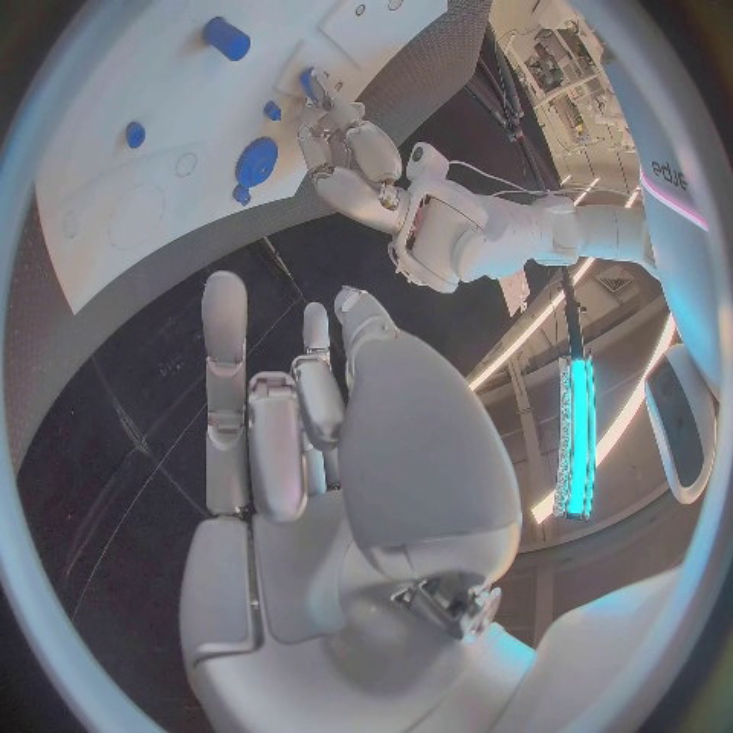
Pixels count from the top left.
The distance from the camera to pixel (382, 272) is 101 centimetres.
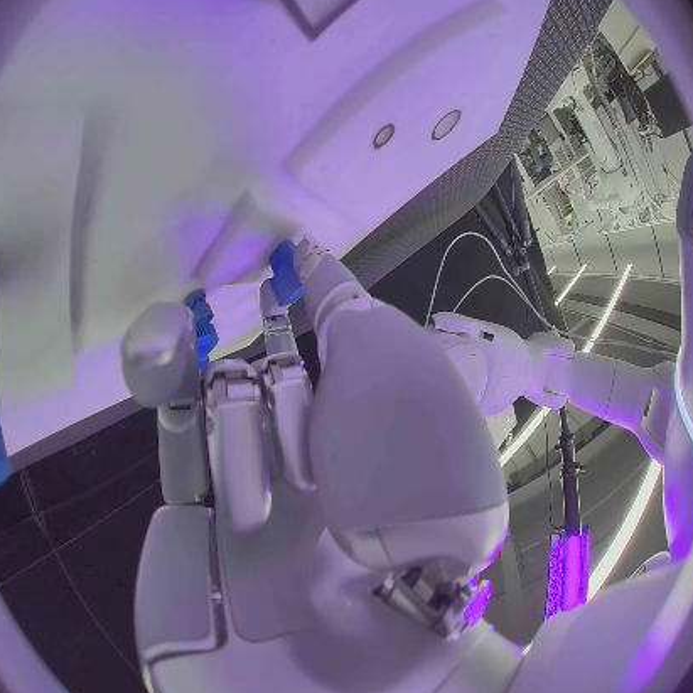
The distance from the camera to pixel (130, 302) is 8 centimetres.
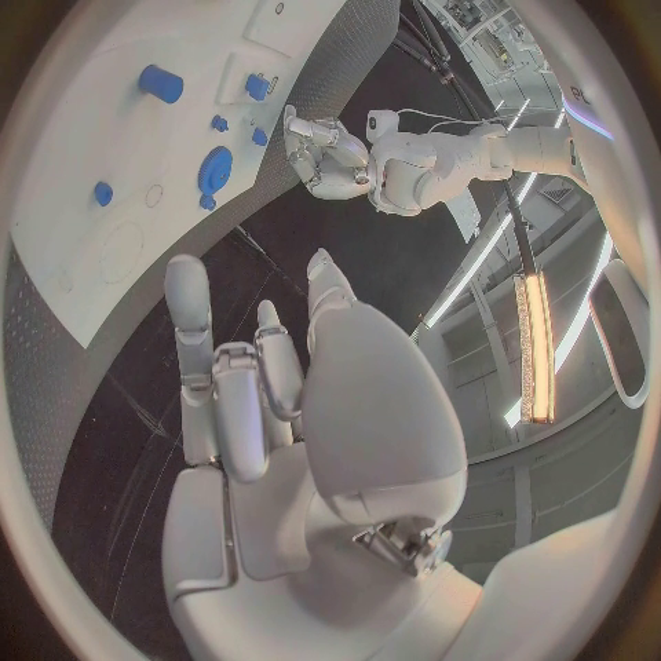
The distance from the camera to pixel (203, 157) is 17 centimetres.
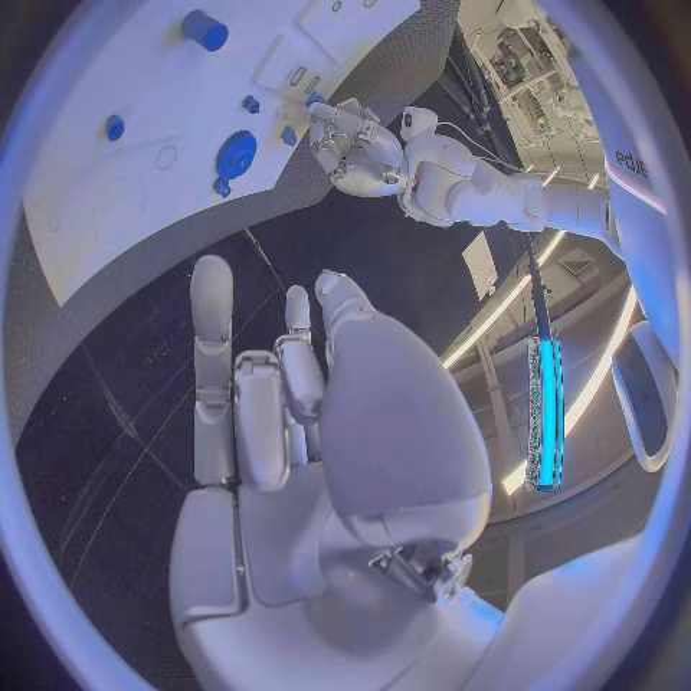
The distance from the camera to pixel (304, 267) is 103 centimetres.
